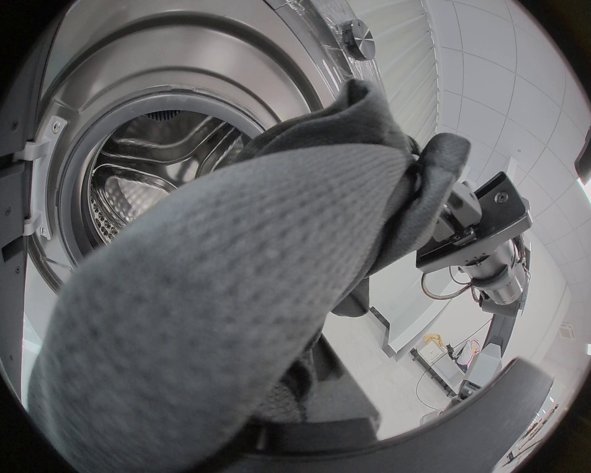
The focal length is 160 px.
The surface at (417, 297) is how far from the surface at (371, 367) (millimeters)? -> 1488 mm.
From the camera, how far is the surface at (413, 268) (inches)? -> 76.4 in.
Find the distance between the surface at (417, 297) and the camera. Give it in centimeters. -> 187.9 cm.
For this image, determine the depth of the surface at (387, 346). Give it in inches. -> 51.5 in.
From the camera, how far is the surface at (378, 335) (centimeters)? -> 159.8 cm.
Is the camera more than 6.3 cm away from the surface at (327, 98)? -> Yes.
